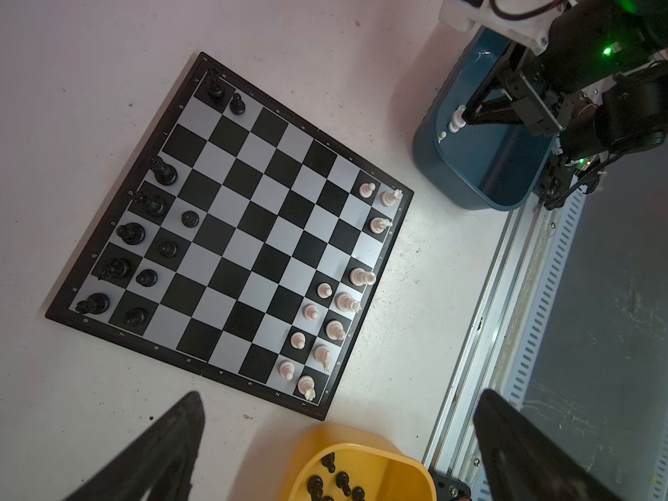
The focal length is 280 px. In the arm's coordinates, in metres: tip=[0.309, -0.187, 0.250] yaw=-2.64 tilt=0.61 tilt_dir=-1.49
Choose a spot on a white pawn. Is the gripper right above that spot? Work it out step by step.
White pawn: pixel (286, 366)
Where the gripper would land: (278, 315)
Gap right in the image ~ 0.008 m
Gap up in the image ~ -0.049 m
Image right, in the arm's axes = (cos(yaw), sin(yaw)) = (cos(-2.64), sin(-2.64)) = (-0.877, -0.481)
Image up, in the arm's axes = (-sin(yaw), cos(yaw)) = (0.481, -0.877)
Move = gap right * image right + gap up * image up = 0.008 * (-0.877, -0.481) + (-0.049) * (0.481, -0.877) = (-0.031, 0.039) m
New position = tip + move = (0.309, -0.187) + (-0.031, 0.039) = (0.278, -0.148) m
Distance to move = sqrt((-0.031)**2 + 0.039**2) = 0.050 m
Lined up (within 0.02 m)? 0.050 >= 0.02, so no
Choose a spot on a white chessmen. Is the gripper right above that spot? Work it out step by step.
White chessmen: pixel (306, 384)
Where the gripper would land: (278, 315)
Gap right in the image ~ 0.029 m
Gap up in the image ~ -0.067 m
Image right, in the arm's axes = (cos(yaw), sin(yaw)) = (cos(-2.64), sin(-2.64)) = (-0.877, -0.481)
Image up, in the arm's axes = (-sin(yaw), cos(yaw)) = (0.481, -0.877)
Move = gap right * image right + gap up * image up = 0.029 * (-0.877, -0.481) + (-0.067) * (0.481, -0.877) = (-0.058, 0.045) m
New position = tip + move = (0.309, -0.187) + (-0.058, 0.045) = (0.251, -0.142) m
Distance to move = sqrt((-0.058)**2 + 0.045**2) = 0.073 m
Lined up (within 0.02 m)? 0.073 >= 0.02, so no
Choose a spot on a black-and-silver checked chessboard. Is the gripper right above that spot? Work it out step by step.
Black-and-silver checked chessboard: pixel (269, 182)
Where the gripper would land: (278, 315)
Gap right in the image ~ -0.011 m
Gap up in the image ~ 0.137 m
Image right, in the arm's axes = (cos(yaw), sin(yaw)) = (cos(-2.64), sin(-2.64)) = (-0.877, -0.481)
Image up, in the arm's axes = (-sin(yaw), cos(yaw)) = (0.481, -0.877)
Move = gap right * image right + gap up * image up = -0.011 * (-0.877, -0.481) + 0.137 * (0.481, -0.877) = (0.076, -0.115) m
New position = tip + move = (0.309, -0.187) + (0.076, -0.115) = (0.385, -0.302) m
Distance to move = sqrt(0.076**2 + (-0.115)**2) = 0.138 m
Lined up (within 0.02 m)? 0.138 >= 0.02, so no
